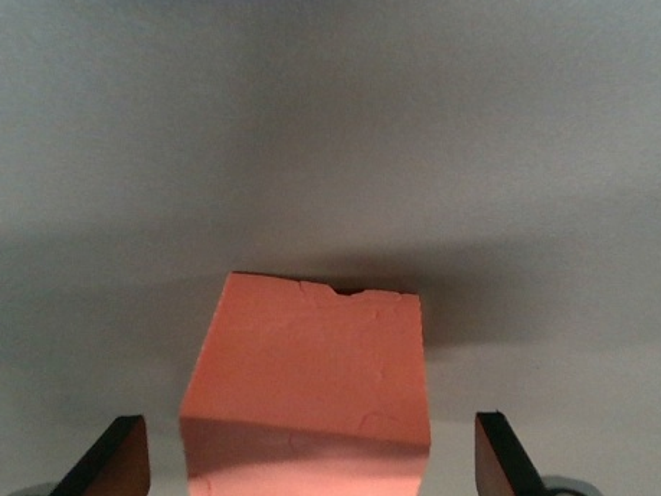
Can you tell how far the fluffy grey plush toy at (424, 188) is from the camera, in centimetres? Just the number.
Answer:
not in this picture
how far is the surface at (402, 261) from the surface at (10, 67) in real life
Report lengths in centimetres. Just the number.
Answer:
13.1
